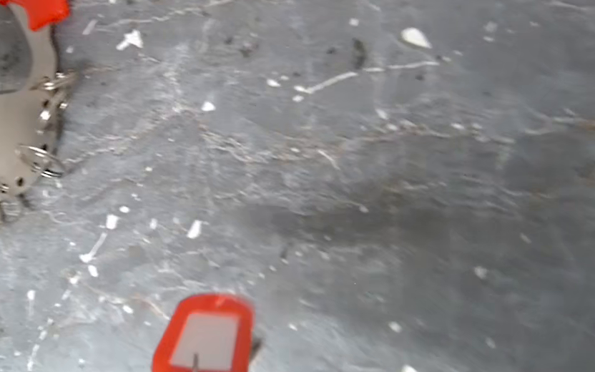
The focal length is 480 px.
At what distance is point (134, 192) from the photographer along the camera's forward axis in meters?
0.186

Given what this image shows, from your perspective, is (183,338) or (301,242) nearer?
(183,338)

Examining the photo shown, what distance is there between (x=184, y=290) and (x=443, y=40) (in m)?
0.124

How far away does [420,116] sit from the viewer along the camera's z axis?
174 millimetres

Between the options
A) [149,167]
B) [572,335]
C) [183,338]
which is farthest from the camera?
[149,167]

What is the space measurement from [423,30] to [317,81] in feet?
0.126

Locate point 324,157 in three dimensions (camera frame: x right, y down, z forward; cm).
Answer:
(0.7, -1.0, 17.7)

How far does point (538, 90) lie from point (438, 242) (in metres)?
0.054

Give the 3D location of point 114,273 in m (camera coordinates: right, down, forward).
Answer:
(-0.075, 0.033, 0.185)

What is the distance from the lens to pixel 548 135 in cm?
16.9

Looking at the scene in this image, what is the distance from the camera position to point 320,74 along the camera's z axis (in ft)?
0.589

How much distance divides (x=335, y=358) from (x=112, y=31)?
15.0cm

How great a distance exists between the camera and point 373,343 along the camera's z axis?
17.1 cm

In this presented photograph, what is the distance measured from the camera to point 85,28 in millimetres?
195

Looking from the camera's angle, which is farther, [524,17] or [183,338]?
[524,17]

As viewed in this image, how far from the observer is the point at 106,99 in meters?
0.191

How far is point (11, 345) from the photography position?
189 mm

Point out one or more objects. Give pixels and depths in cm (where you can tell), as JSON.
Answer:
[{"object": "keys", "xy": [207, 347]}, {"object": "dark marbled tabletop", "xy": [500, 91], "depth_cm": 17.2}]
